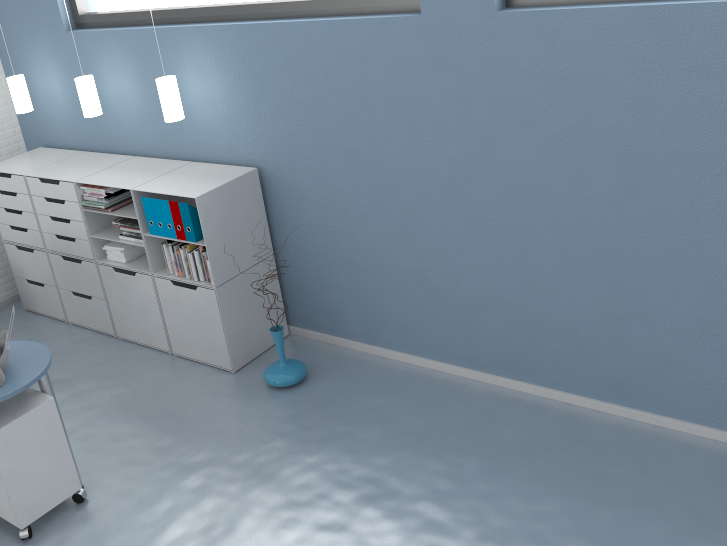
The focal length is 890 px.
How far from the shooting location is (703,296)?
3.99 metres

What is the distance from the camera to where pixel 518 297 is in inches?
181

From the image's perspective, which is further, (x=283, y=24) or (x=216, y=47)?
(x=216, y=47)

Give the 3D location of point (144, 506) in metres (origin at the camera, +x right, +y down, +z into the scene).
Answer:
(-1.07, 1.14, 4.33)

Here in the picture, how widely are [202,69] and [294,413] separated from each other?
83.6 inches

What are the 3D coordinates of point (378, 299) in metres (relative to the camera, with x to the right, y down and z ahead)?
(0.09, 0.15, 5.20)

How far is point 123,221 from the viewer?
5.51 metres

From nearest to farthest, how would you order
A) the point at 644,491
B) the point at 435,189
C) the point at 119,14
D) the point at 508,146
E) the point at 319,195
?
the point at 644,491
the point at 508,146
the point at 435,189
the point at 319,195
the point at 119,14

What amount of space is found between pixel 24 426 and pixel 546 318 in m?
2.59

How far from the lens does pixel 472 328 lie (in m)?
4.86

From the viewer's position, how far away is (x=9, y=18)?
20.5 feet

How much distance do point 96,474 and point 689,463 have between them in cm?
292

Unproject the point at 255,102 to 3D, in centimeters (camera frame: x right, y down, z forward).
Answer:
(-63, -100, 513)

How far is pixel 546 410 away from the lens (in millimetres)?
4628

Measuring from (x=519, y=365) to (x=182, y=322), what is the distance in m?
2.10

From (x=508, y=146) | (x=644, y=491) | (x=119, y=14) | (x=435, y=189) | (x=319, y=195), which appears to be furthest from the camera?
(x=119, y=14)

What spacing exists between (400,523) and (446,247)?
1.48 m

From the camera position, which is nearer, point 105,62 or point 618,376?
point 618,376

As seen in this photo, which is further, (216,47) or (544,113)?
(216,47)

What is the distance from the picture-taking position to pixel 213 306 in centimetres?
525

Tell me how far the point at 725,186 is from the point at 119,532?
311cm

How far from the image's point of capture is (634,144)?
3884mm

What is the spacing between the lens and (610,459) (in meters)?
4.20
